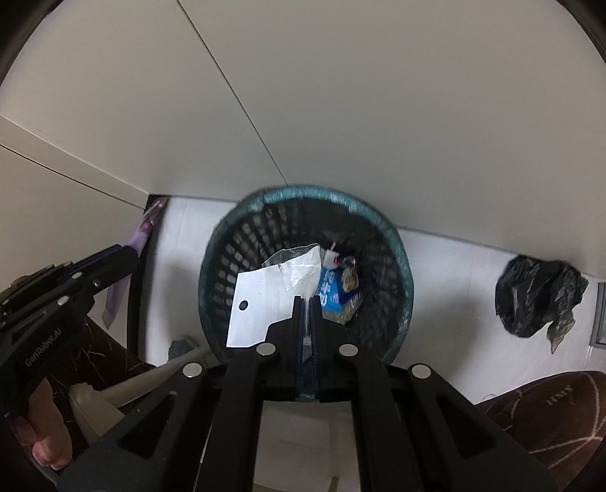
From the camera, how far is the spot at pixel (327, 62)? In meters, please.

0.102 meters

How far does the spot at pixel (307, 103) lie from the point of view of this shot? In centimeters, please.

14.4 centimeters

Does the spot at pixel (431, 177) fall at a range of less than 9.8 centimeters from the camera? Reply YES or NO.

NO

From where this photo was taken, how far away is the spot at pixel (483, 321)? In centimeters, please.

44.9 centimeters

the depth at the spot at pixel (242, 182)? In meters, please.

0.338 meters

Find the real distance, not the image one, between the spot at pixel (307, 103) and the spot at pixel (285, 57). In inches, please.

1.8 inches

